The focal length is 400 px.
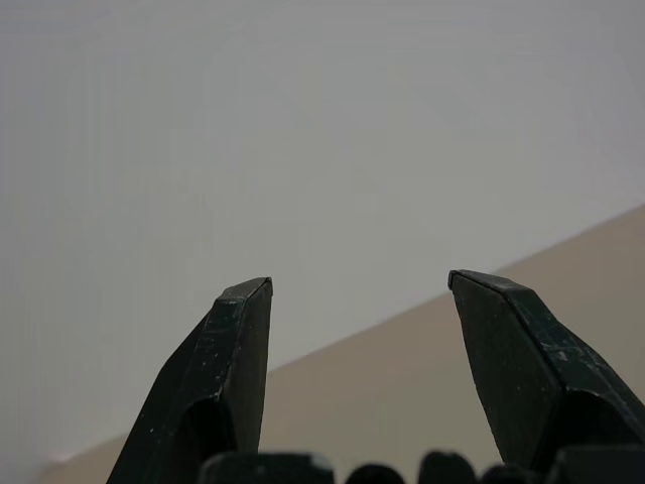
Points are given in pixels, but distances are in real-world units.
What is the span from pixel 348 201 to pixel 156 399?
0.521 meters

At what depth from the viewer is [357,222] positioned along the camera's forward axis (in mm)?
580

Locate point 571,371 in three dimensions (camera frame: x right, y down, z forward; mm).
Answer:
(39, 20, 62)

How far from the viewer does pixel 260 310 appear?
8.7 centimetres

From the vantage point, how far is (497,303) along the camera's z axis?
0.079 metres

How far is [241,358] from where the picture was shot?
0.069 metres

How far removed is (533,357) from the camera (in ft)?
0.217

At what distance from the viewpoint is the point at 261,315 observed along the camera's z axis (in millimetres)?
88

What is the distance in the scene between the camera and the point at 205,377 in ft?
0.205

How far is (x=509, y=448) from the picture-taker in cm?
7.1

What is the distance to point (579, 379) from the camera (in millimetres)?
61

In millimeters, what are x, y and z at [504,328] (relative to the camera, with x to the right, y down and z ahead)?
(35, 16, 76)

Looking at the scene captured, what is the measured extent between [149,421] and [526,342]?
6.3cm

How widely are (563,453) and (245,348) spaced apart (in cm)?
5.1

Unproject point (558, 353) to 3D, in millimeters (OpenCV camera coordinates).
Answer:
(39, 18, 65)

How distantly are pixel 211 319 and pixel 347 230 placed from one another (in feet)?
1.682

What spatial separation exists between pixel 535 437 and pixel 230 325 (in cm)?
5.5
